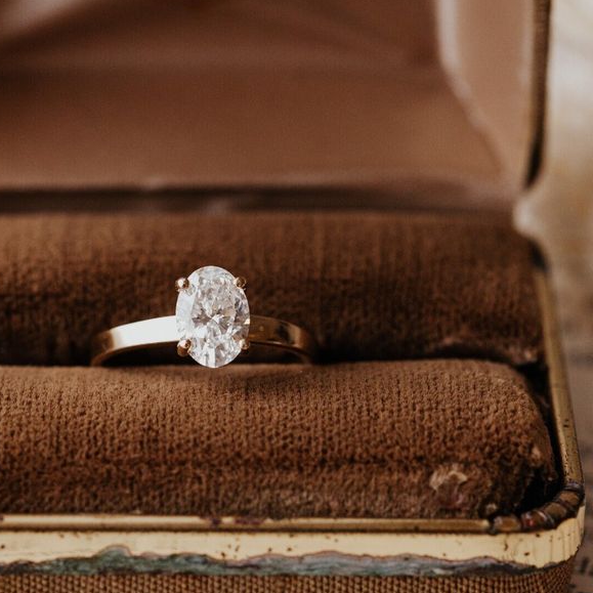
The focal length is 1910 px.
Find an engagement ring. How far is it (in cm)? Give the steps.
Location: (206, 326)
Edges: (94, 337), (307, 331)
Size in pixels = √((307 - 94)² + (337 - 331)²) = 213 px
Physical size ≈ 1.8 cm
Depth = focal length × physical size / size in pixels = 1910 × 1.8 / 213 = 16.1 cm
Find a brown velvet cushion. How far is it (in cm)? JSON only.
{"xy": [209, 439], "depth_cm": 15.6}
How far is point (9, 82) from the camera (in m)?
0.201
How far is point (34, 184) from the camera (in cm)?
18.8
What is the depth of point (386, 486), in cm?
15.4
